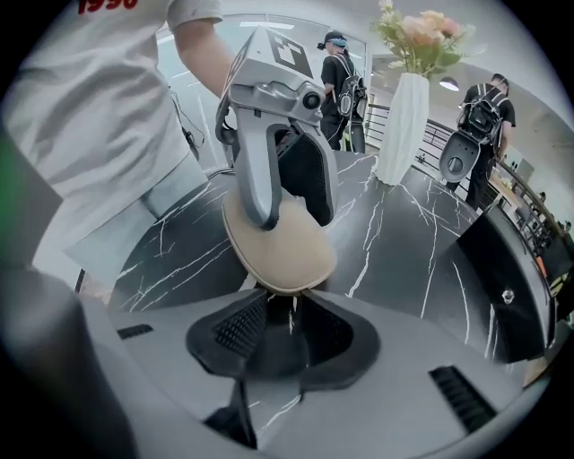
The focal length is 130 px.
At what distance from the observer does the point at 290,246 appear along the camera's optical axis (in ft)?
0.308

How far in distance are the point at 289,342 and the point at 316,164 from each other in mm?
167

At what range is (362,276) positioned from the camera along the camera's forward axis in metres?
0.125

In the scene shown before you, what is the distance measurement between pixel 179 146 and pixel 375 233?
392 mm

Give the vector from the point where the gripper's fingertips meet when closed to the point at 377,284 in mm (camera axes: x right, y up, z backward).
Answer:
(100, -8, -11)

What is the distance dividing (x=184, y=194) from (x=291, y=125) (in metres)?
0.269

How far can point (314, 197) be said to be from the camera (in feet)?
0.428

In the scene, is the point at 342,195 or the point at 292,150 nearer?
the point at 292,150

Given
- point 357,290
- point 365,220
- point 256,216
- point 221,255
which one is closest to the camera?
point 256,216

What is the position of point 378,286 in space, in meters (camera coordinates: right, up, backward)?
(0.094, -0.063, -0.116)

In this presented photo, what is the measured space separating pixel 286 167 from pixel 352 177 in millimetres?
180

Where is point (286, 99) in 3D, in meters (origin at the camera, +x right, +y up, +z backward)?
(0.000, 0.113, -0.096)

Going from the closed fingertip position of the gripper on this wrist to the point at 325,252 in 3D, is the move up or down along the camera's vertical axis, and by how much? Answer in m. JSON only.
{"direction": "up", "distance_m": 0.032}

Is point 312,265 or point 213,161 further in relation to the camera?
point 213,161

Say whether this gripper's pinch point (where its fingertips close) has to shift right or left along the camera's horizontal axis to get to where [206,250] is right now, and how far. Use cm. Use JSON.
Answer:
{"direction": "left", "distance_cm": 9.6}

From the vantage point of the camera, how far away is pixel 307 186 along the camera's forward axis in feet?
0.467

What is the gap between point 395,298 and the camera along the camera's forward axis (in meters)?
0.104

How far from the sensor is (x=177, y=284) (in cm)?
12.6

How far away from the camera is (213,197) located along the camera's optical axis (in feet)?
0.775

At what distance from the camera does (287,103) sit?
10.0cm

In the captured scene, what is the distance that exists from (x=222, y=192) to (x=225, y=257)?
0.492 ft

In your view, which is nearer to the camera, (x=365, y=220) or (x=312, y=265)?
(x=312, y=265)

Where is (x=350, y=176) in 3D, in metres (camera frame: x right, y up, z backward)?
(0.134, 0.104, -0.262)

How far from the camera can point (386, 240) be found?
0.151m

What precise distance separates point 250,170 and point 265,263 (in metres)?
0.063

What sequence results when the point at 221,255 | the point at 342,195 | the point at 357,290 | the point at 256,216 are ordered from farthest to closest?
the point at 342,195, the point at 221,255, the point at 357,290, the point at 256,216

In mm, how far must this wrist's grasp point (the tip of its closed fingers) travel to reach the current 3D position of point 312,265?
36
